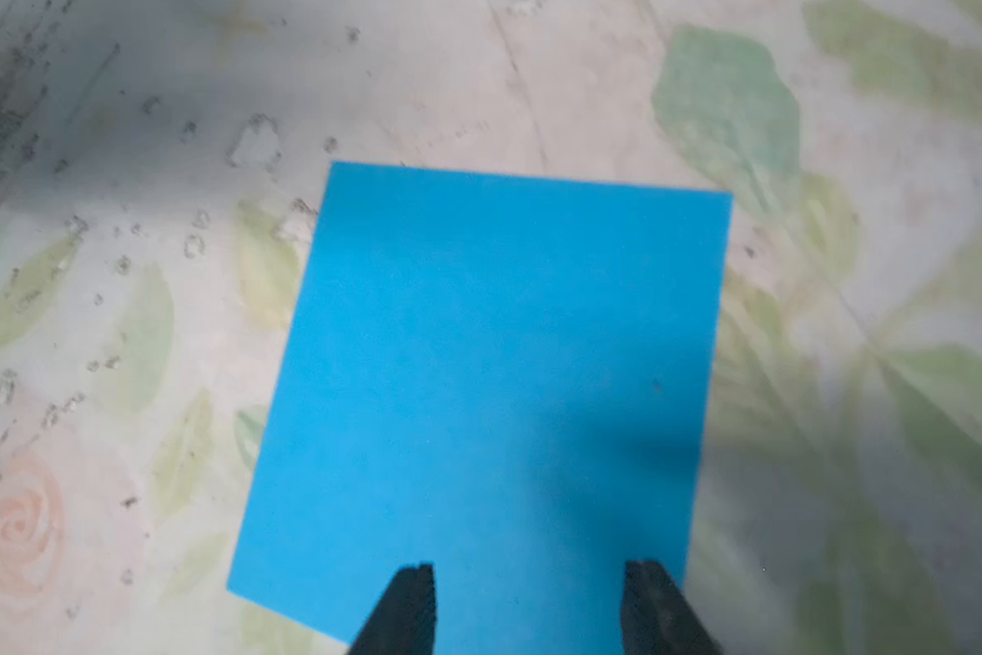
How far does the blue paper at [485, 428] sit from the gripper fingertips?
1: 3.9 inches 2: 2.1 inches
2
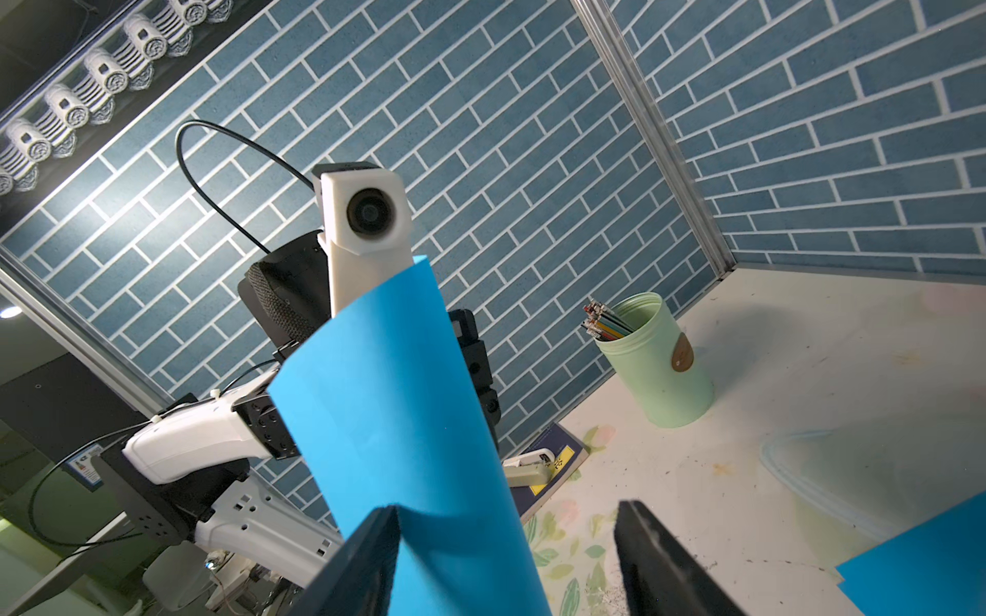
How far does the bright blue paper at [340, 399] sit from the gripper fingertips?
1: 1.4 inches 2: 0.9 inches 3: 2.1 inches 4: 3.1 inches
3
